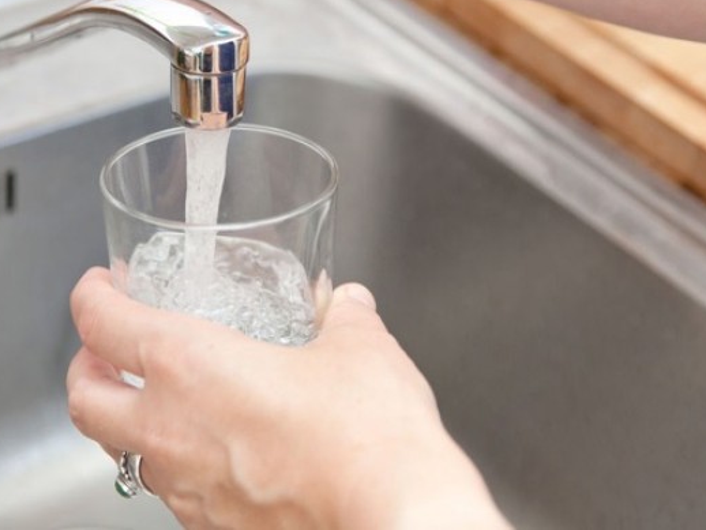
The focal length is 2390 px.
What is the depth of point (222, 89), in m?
0.841
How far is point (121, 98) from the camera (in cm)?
111.1
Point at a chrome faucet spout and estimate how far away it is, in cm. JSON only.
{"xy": [146, 19], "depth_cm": 86.8}
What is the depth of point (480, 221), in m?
1.112
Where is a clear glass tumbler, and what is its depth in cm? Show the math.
Position in the image: (229, 240)
Edge pixels: (101, 177), (330, 270)
Size in pixels = √((330 - 101)² + (270 - 177)²) = 247 px
Physical size ≈ 8.8 cm
Depth = focal length × physical size / size in pixels = 2390 × 8.8 / 247 = 85.1 cm
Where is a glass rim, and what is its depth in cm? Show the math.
Position in the image: (221, 226)
Edge pixels: (98, 185), (338, 177)
Size in pixels = √((338 - 98)² + (185 - 177)²) = 240 px
Physical size ≈ 8.4 cm
Depth = focal length × physical size / size in pixels = 2390 × 8.4 / 240 = 83.7 cm
